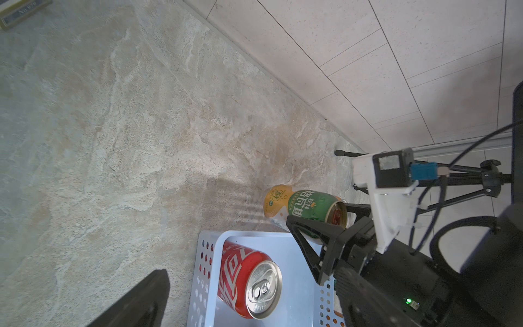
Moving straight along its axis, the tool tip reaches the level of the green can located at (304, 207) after 0.137 metres.
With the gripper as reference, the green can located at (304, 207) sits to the right.
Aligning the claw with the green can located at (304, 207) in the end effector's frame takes 0.068 metres to the right and 0.064 metres down.
